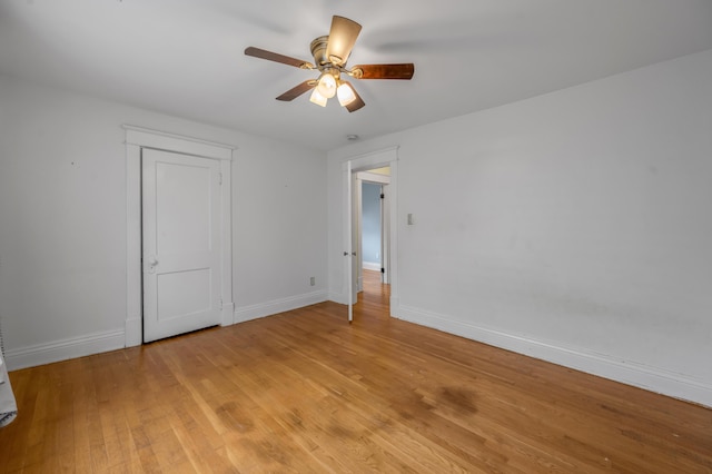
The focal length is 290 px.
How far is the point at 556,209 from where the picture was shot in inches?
108

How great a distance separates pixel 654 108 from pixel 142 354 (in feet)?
16.5

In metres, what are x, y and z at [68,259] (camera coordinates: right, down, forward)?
(-2.73, 0.22, 2.75)

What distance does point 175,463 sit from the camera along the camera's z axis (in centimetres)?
157

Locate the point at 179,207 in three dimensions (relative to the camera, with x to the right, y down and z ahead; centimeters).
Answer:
(-206, -34, 339)

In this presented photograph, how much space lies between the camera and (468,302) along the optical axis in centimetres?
332

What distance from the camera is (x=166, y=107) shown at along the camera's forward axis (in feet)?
10.1

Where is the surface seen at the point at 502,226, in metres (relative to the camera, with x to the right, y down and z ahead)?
(1.55, -0.11, 3.08)

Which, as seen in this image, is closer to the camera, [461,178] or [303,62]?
[303,62]

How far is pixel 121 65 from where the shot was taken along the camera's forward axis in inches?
89.2

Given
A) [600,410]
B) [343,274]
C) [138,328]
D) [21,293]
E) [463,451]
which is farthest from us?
[343,274]

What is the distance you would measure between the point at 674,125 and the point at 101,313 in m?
5.29

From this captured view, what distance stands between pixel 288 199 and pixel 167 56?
244cm

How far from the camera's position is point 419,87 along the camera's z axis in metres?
2.62

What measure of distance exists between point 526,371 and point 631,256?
1292 millimetres

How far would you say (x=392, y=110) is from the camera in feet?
10.4

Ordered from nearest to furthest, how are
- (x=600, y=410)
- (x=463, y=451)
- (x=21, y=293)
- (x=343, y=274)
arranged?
(x=463, y=451) → (x=600, y=410) → (x=21, y=293) → (x=343, y=274)

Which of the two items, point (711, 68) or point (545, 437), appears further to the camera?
point (711, 68)

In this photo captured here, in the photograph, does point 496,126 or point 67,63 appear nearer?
point 67,63

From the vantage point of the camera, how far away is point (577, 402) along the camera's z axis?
2.13 m

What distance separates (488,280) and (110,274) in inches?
156

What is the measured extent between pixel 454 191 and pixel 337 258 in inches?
88.1

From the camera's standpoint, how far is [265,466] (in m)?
1.55
